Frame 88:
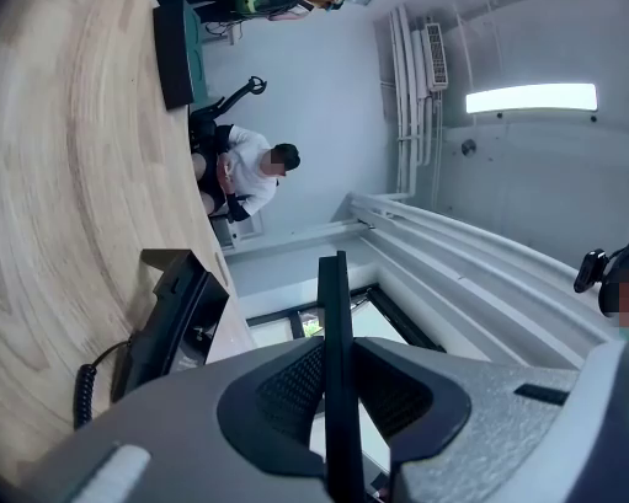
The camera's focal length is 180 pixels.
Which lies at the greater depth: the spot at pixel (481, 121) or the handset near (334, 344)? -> The spot at pixel (481, 121).
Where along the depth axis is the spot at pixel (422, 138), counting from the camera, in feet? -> 6.1 feet.
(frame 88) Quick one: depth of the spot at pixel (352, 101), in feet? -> 6.5 feet.
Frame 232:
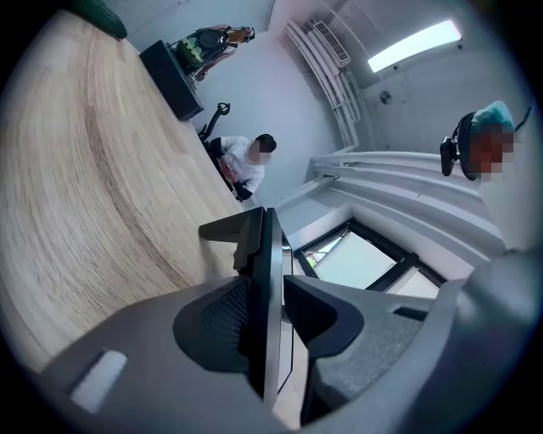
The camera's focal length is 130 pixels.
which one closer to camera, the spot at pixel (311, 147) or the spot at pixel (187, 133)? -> The spot at pixel (187, 133).
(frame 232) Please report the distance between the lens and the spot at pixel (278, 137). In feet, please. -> 6.7 feet.
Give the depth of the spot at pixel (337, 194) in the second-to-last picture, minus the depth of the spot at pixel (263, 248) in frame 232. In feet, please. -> 7.8 feet.
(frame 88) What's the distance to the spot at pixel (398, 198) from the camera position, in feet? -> 7.1 feet.
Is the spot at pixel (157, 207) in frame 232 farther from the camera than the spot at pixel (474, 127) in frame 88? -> No.
